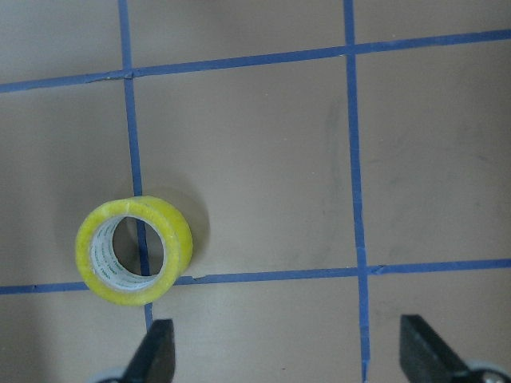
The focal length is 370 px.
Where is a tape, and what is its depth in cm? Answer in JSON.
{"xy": [123, 287], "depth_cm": 38.5}
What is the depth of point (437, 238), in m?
0.394
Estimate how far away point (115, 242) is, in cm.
42.7
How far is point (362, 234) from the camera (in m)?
0.400
